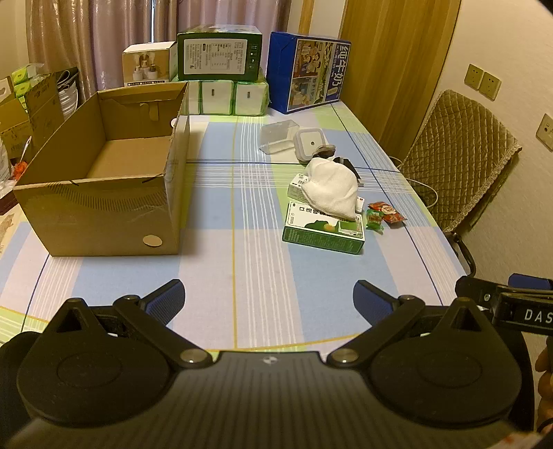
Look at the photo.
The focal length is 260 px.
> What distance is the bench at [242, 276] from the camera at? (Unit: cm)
Approximately 32.0cm.
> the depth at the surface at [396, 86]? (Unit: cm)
Approximately 84.8cm.
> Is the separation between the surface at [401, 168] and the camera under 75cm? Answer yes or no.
No.
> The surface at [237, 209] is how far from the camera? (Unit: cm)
Approximately 40.5cm.
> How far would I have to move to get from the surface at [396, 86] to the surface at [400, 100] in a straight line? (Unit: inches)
Approximately 2.8in.
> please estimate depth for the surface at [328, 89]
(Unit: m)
Approximately 0.744m.
